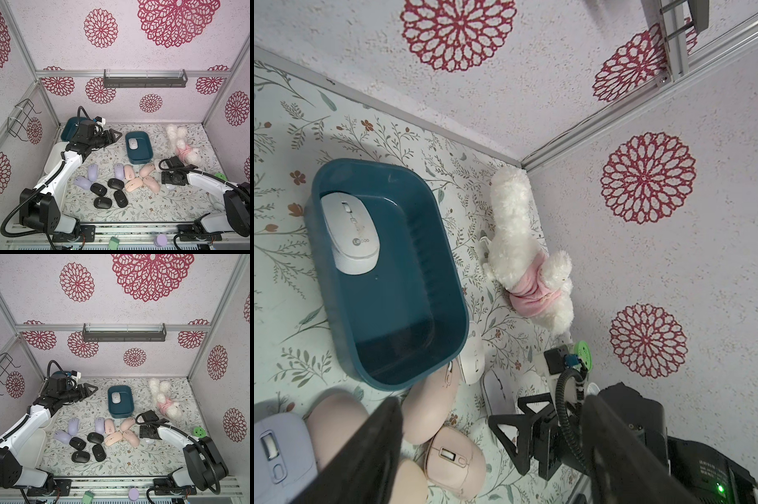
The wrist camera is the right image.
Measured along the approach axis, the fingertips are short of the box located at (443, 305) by 0.26 m.
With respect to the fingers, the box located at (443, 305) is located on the left.
